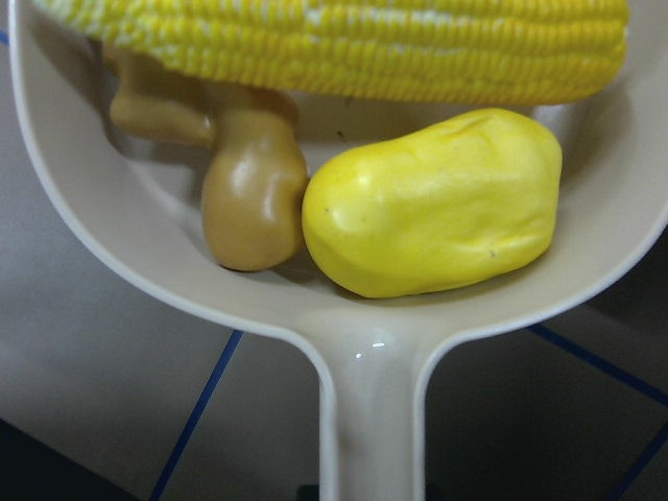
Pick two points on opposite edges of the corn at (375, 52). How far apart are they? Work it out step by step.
Real size: about 15.1 cm
Edge pixels: (140, 52), (624, 52)
Size in pixels = 624 - 140 = 484 px
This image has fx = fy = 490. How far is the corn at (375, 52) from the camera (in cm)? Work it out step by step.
Depth = focal length * real size / size in pixels = 490 * 15.1 / 484 = 15.3 cm
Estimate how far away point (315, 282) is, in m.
0.178
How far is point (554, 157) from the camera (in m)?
0.158
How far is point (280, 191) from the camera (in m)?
0.165
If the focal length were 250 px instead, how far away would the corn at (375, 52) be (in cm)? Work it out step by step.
Depth = focal length * real size / size in pixels = 250 * 15.1 / 484 = 7.8 cm
